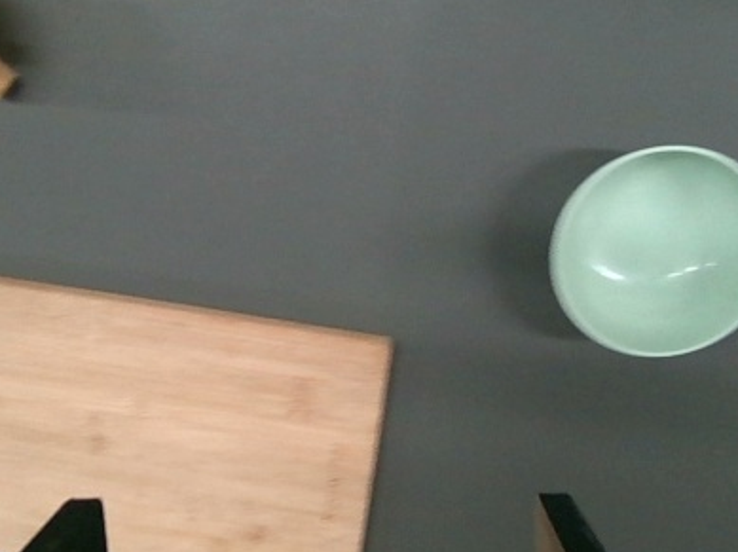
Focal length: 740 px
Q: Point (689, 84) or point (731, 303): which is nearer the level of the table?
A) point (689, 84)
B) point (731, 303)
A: A
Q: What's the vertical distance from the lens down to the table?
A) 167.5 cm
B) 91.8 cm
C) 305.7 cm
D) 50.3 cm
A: D
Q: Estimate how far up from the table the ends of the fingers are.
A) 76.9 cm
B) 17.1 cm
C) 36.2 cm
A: C
